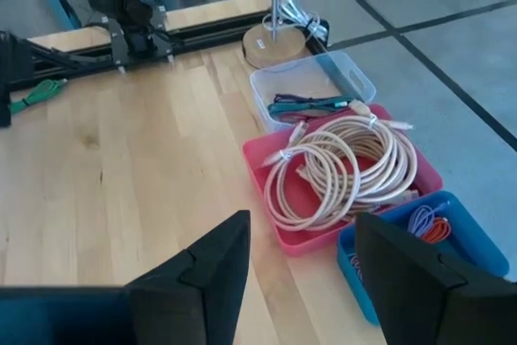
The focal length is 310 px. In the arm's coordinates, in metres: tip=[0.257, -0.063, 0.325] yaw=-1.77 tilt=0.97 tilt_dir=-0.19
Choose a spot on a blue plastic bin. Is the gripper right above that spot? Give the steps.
Blue plastic bin: pixel (467, 243)
Going straight down, the gripper lands at: (287, 342)
Gap right in the image: about 0.252 m
Gap up in the image: about 0.116 m
Image right, in the arm's axes = (cos(yaw), sin(yaw)) = (cos(-1.77), sin(-1.77)) = (-0.198, -0.980)
Image up, in the arm's axes = (-sin(yaw), cos(yaw)) = (0.980, -0.198)
Move = gap right * image right + gap up * image up = 0.252 * (-0.198, -0.980) + 0.116 * (0.980, -0.198) = (0.064, -0.270) m
Goal = tip + move = (0.257, -0.063) + (0.064, -0.270) = (0.321, -0.333) m
Length of the move = sqrt(0.064^2 + (-0.270)^2) = 0.277 m
Lined up (within 0.02 m)? 0.277 >= 0.02, so no
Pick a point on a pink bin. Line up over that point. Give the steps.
Pink bin: pixel (265, 144)
Going straight down, the gripper lands at: (287, 342)
Gap right in the image: about -0.031 m
Gap up in the image: about 0.272 m
Image right, in the arm's axes = (cos(yaw), sin(yaw)) = (cos(-1.77), sin(-1.77)) = (-0.198, -0.980)
Image up, in the arm's axes = (-sin(yaw), cos(yaw)) = (0.980, -0.198)
Move = gap right * image right + gap up * image up = -0.031 * (-0.198, -0.980) + 0.272 * (0.980, -0.198) = (0.273, -0.023) m
Goal = tip + move = (0.257, -0.063) + (0.273, -0.023) = (0.530, -0.086) m
Length of the move = sqrt(0.273^2 + (-0.023)^2) = 0.274 m
Lined up before moving (within 0.02 m)? 0.274 >= 0.02, so no
